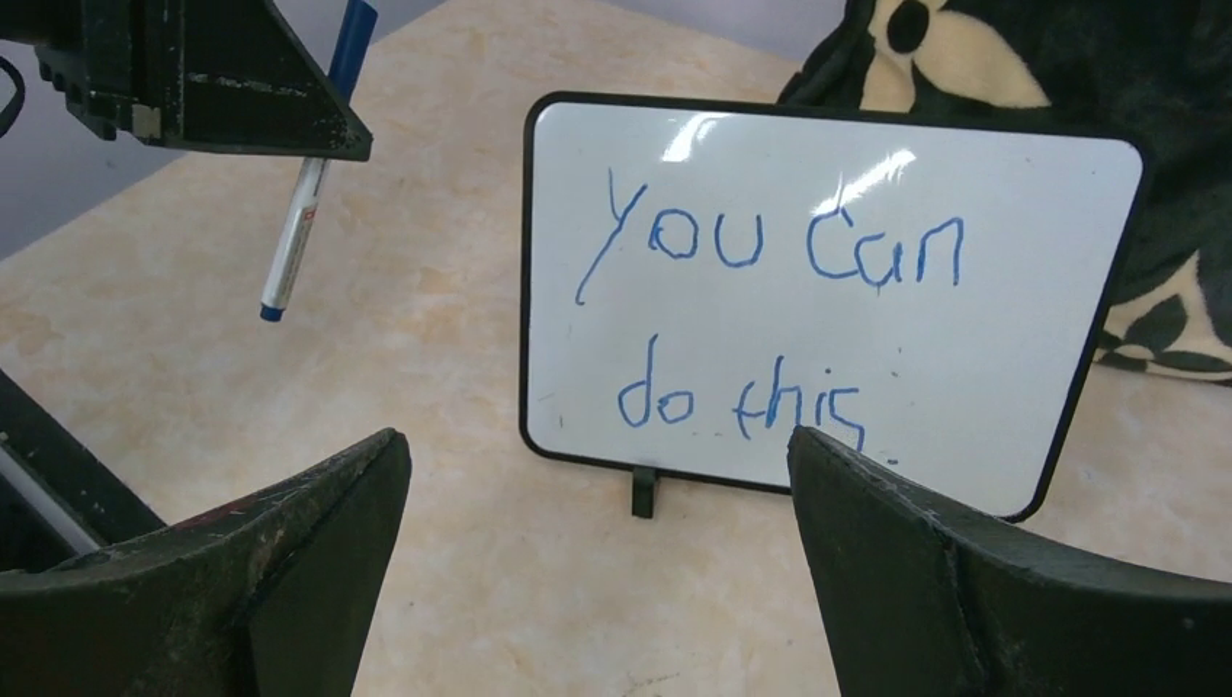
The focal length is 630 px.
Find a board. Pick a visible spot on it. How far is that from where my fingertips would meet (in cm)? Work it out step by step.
Where the fingertips would meet: pixel (599, 439), depth ≈ 14.9 cm
Board: pixel (831, 272), depth ≈ 32.2 cm
Ahead = object depth - fingertip depth = 32.2 - 14.9 = 17.3 cm
Right of the fingertips ≈ 11.5 cm
Down from the fingertips ≈ -6.2 cm
Straight-line distance = sqrt(ahead^2 + right^2 + down^2) = sqrt(17.3^2 + 11.5^2 + (-6.2)^2) = 21.7 cm
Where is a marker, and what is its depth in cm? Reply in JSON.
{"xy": [340, 61], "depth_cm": 25.3}
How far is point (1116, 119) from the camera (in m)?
0.325
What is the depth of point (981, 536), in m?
0.084
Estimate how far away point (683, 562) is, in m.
0.370
